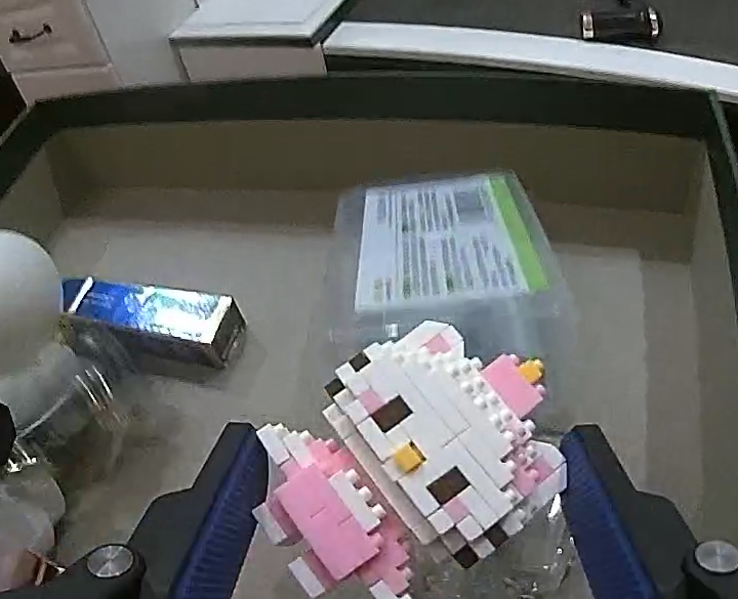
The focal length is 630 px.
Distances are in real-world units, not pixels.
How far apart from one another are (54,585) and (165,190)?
0.224 metres

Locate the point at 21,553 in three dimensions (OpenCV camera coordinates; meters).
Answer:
(-0.095, 0.069, 0.143)

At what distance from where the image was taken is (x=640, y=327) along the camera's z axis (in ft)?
0.627

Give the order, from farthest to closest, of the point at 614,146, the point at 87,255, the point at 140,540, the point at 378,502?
the point at 87,255 → the point at 614,146 → the point at 378,502 → the point at 140,540

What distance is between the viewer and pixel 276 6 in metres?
1.012

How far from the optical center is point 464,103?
208 mm

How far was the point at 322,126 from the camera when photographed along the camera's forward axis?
228 mm

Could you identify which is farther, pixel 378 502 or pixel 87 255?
pixel 87 255

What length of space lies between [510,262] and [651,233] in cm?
7.4

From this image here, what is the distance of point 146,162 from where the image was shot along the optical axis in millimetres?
263

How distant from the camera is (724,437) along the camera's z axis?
14.0 centimetres

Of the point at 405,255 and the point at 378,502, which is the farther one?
the point at 405,255

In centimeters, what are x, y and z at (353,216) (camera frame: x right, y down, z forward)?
(-0.5, -2.6, 20.0)

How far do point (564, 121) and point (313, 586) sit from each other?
0.166 metres

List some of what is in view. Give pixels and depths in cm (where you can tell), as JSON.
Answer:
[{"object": "grey-lined tray", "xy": [378, 96], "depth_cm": 21.4}, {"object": "clear jar", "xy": [503, 562]}]

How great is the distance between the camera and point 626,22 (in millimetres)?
817

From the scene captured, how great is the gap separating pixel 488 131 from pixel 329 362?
96 millimetres

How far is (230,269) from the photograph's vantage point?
239 millimetres
